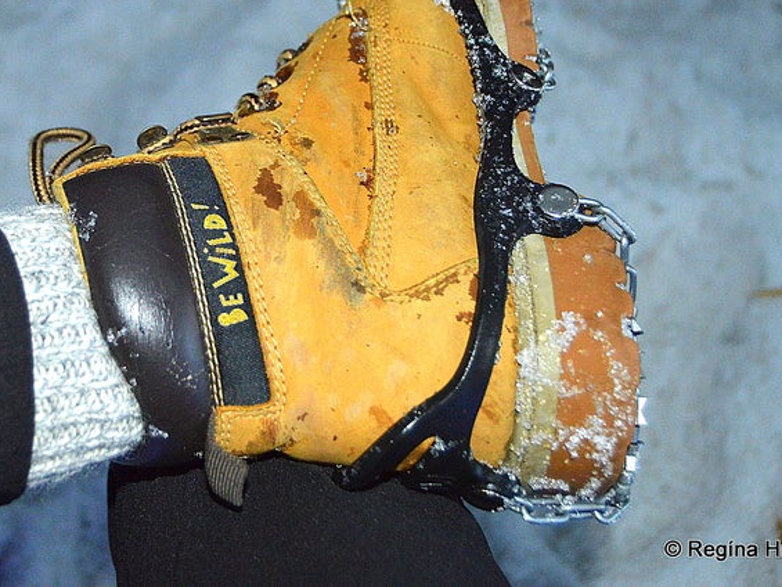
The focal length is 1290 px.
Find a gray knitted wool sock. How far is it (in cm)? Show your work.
Location: (67, 353)
Opposite edges: (36, 206), (92, 464)
Size in the image = sqrt((92 - 36)**2 + (464 - 206)**2) = 264 px
Actual size ~ 10.7 cm
Distance from the camera = focal length * actual size / size in the image = 1290 * 10.7 / 264 = 52.3 cm
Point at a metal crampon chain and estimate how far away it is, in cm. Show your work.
Location: (629, 475)
Opposite edges: (582, 517), (620, 218)
Size in the image = sqrt((620 - 582)**2 + (517 - 218)**2) = 301 px
Actual size ~ 13.4 cm
Distance from the camera = focal length * actual size / size in the image = 1290 * 13.4 / 301 = 57.4 cm
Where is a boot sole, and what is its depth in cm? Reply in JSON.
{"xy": [554, 272], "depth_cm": 57.6}
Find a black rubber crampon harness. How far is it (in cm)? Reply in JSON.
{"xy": [496, 245], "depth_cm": 57.5}
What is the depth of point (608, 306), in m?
0.571
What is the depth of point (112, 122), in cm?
81.6
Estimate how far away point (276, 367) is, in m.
0.539
